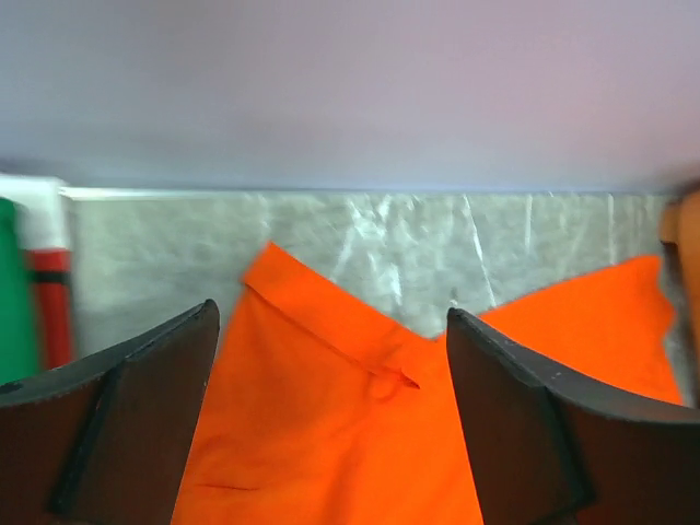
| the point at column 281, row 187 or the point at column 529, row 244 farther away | the point at column 529, row 244 |
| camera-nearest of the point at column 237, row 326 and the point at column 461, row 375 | the point at column 461, row 375 |
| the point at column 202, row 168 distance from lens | 0.256 m |
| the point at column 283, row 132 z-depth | 0.220 m |
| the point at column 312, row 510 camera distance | 0.281 m |
